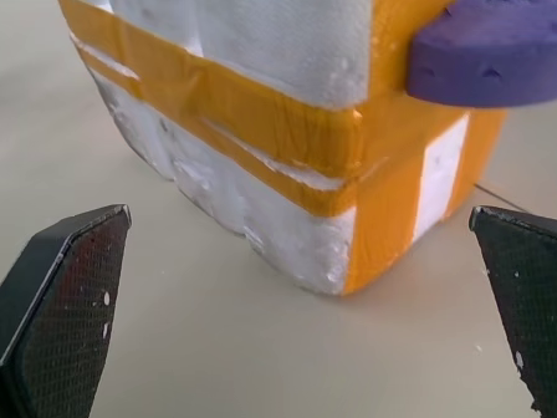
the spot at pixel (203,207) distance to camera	31.7 cm
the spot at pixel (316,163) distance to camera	18.7 cm
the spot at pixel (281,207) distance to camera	23.0 cm
